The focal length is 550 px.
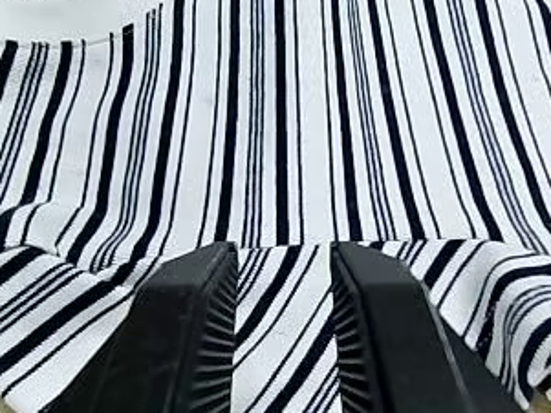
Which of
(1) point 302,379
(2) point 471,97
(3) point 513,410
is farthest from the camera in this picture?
(2) point 471,97

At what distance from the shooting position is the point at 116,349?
6.6 centimetres

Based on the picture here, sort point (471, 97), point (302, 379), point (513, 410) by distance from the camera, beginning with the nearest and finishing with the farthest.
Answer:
point (513, 410)
point (302, 379)
point (471, 97)

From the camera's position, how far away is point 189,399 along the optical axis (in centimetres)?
6.1

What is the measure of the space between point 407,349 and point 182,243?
90 millimetres

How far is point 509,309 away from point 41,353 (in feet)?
0.355

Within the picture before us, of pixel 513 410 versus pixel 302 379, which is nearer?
pixel 513 410

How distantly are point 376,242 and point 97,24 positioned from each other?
11.3cm

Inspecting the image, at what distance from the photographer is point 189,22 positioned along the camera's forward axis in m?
0.185

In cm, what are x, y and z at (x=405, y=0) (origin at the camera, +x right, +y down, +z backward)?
(4.4, -6.9, -18.6)

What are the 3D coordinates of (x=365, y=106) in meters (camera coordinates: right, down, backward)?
(0.027, -0.030, -0.166)

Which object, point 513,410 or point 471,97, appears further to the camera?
point 471,97

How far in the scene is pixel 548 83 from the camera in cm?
16.6

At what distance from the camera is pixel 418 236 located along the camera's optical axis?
5.60 inches

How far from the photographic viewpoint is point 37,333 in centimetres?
13.0

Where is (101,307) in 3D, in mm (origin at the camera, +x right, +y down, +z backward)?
(-41, 24, -133)

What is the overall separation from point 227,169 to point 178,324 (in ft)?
0.299

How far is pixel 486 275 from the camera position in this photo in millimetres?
135

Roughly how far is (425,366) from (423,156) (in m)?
0.103

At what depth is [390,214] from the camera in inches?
5.77

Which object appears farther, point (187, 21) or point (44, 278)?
point (187, 21)

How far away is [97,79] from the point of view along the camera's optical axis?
6.89 inches

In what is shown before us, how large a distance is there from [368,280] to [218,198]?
81 millimetres
